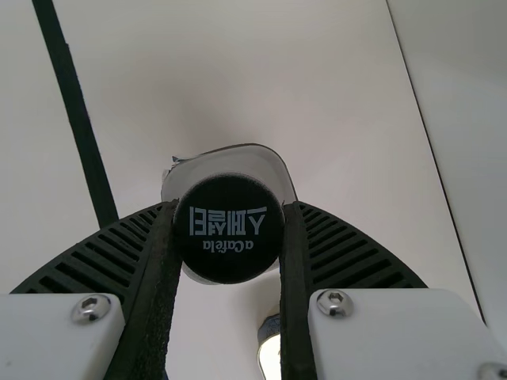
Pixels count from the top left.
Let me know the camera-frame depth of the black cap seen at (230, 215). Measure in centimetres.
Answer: Around 10.4 cm
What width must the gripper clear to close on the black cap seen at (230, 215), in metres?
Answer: Around 0.037 m
